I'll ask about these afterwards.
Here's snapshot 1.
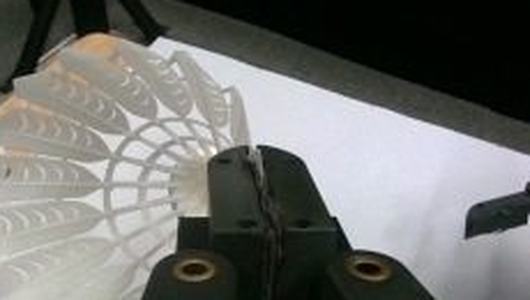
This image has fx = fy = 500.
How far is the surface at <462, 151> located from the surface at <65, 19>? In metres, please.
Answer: Roughly 1.6 meters
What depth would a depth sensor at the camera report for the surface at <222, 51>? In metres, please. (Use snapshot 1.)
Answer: Roughly 1.6 meters
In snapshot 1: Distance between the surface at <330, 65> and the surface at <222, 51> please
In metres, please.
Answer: Roughly 0.3 meters
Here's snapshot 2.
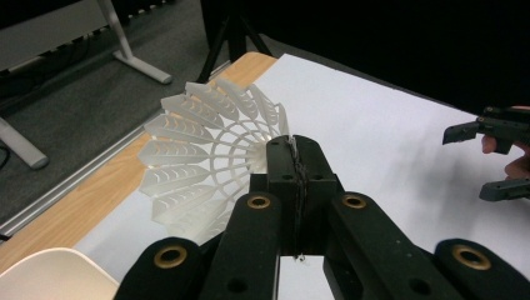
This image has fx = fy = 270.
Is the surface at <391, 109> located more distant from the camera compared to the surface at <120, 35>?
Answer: No
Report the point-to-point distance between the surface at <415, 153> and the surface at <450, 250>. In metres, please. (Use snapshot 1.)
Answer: Roughly 0.1 meters
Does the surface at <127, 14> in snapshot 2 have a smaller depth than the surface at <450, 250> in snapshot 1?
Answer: No
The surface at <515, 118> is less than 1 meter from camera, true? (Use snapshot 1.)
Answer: No
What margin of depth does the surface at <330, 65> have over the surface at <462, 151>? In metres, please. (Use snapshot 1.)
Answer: Roughly 1.1 meters
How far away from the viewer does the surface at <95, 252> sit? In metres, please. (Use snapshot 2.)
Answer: Roughly 0.3 meters
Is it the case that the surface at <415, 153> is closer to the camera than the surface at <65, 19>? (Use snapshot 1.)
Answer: Yes
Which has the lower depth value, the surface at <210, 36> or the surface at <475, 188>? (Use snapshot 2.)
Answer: The surface at <475, 188>
